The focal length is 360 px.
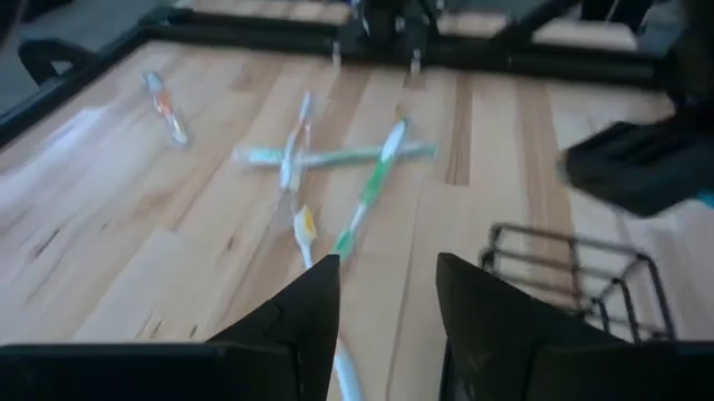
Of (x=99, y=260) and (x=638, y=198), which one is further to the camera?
(x=99, y=260)

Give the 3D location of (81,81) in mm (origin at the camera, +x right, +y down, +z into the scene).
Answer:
(-355, -157, 458)

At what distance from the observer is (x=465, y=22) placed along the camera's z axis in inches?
22.45

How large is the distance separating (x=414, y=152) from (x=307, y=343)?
0.321 meters

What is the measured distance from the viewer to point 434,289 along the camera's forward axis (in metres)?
0.270

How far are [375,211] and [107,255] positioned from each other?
22.5 centimetres

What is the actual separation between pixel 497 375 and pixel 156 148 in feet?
1.325

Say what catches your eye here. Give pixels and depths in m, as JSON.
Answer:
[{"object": "station", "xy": [573, 267], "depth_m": 0.280}]

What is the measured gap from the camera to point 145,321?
0.256 m

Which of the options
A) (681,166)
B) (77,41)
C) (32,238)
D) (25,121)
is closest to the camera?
(681,166)

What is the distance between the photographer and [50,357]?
0.035 meters

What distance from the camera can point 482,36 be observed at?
484 millimetres

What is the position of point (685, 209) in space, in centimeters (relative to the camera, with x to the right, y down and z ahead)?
(28.8, 0.5, 31.6)

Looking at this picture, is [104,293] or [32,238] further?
[32,238]

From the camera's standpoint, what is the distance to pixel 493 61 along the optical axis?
46.0 centimetres

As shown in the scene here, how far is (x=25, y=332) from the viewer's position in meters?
0.251

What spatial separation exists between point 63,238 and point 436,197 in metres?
0.326

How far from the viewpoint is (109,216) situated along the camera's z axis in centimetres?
32.1
